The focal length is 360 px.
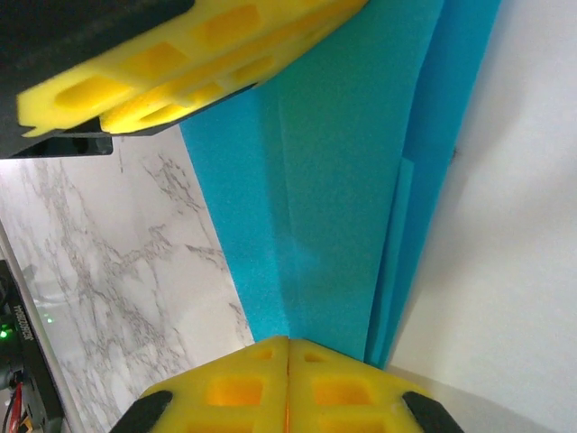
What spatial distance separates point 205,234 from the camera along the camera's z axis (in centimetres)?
11.8

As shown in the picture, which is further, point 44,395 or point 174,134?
point 44,395

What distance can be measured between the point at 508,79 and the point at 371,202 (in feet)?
0.10

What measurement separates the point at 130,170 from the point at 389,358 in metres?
0.13

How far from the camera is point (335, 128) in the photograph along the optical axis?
0.248ft

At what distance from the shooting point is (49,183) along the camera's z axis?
0.24 meters

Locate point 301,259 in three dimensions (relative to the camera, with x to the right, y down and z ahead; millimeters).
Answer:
(3, 10, 87)

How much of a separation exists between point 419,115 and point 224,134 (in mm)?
55

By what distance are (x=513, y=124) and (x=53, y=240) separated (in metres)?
0.27

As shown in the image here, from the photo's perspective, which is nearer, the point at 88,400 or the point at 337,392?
the point at 337,392

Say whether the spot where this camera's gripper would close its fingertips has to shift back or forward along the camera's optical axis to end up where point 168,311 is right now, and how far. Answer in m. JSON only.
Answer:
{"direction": "forward", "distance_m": 0.048}

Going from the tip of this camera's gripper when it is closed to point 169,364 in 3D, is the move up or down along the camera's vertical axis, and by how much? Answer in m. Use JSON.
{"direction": "down", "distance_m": 0.024}

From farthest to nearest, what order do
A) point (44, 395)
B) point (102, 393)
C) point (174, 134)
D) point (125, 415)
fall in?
point (44, 395) → point (102, 393) → point (174, 134) → point (125, 415)

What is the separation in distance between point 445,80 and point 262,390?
6.4cm

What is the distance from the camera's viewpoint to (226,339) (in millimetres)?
117

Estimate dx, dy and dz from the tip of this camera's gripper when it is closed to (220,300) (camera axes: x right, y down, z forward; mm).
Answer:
(-23, -9, 24)

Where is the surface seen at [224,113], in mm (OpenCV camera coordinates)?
(-17, -29, 97)

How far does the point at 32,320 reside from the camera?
32.0 cm

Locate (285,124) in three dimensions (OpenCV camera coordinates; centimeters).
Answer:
(-0.1, -2.3, 8.5)

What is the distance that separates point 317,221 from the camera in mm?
82

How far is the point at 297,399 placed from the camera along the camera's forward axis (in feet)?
0.20

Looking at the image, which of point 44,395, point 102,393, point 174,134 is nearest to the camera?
point 174,134

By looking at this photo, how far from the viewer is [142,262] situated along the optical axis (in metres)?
0.15

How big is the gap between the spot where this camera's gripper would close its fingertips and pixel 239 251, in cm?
3.2

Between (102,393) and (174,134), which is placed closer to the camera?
(174,134)

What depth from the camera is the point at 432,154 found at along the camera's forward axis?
6.4 cm
